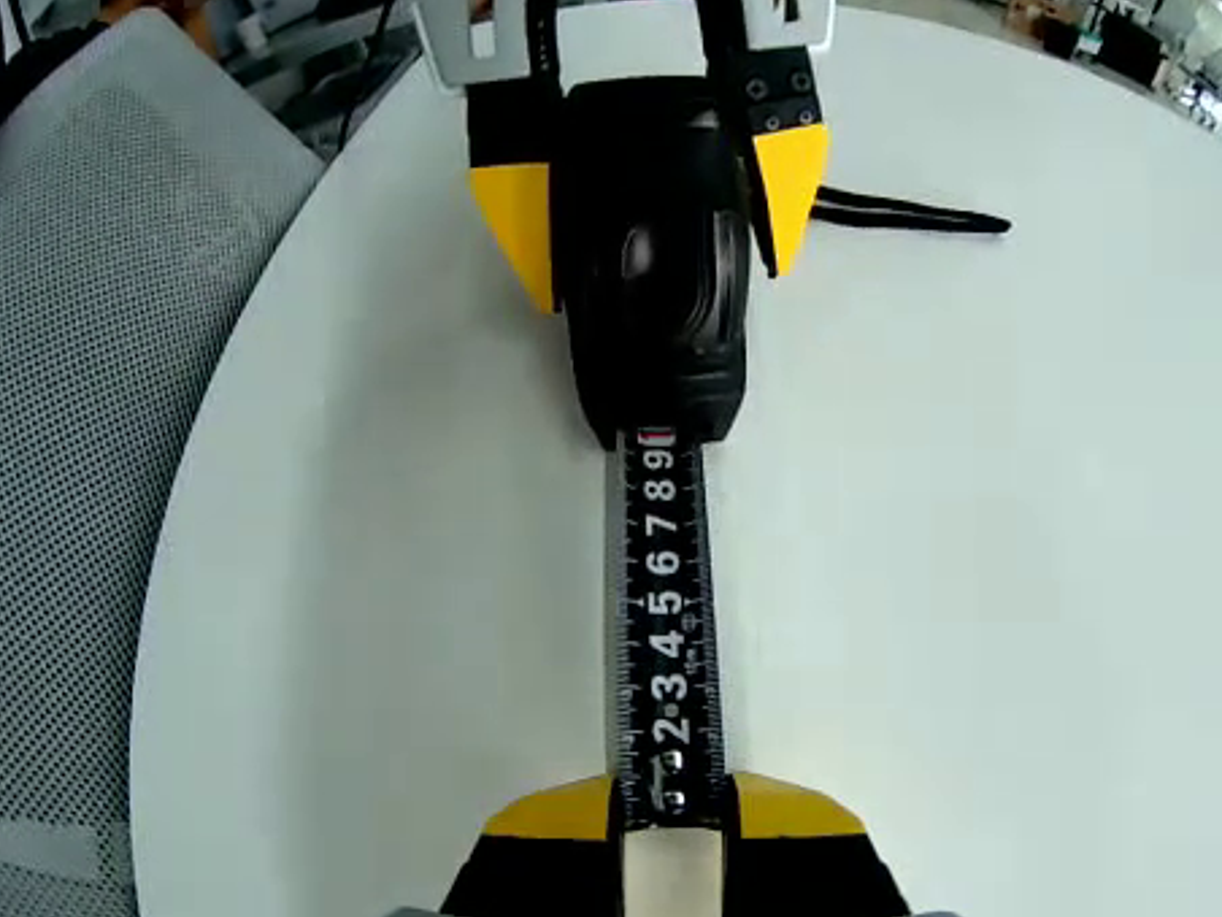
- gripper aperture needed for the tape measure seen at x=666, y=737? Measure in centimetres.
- 2.3 cm
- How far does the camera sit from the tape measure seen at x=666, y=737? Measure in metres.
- 0.117 m
